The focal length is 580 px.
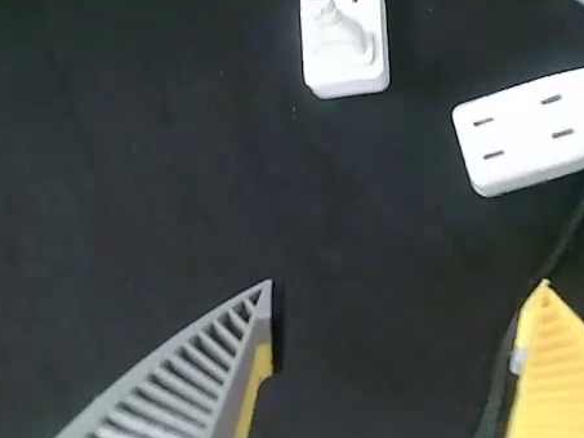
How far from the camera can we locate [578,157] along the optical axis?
0.18 metres

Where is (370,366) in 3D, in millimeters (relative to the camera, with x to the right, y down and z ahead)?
(29, 53, 213)

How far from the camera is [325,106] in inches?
8.78

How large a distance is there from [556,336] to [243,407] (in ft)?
0.18

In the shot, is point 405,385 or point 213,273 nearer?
point 405,385

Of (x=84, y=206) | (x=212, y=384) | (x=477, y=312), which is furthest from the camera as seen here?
(x=84, y=206)

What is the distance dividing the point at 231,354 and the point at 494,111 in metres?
0.12

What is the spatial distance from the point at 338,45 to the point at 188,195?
8.4 centimetres

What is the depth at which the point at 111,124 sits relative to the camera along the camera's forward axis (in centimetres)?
25.2

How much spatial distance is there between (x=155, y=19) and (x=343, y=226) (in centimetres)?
12.0

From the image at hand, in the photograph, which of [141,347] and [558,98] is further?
[141,347]

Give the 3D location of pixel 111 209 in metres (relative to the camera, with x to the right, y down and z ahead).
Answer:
(-0.076, -0.004, 0.249)

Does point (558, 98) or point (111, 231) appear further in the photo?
point (111, 231)

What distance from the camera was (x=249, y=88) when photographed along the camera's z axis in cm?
23.3

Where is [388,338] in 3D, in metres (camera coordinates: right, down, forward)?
(0.035, 0.043, 0.211)

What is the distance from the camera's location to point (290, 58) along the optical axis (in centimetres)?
22.8

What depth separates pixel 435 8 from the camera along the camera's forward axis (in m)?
0.21

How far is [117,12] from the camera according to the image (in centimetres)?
25.4

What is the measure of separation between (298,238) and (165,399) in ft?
0.44

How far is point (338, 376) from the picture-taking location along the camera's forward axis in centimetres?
21.6

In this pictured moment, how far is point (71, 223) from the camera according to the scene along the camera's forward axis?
0.26 m

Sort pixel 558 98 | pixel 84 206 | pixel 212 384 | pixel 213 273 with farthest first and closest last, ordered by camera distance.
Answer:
1. pixel 84 206
2. pixel 213 273
3. pixel 558 98
4. pixel 212 384

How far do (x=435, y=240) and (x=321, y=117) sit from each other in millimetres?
63
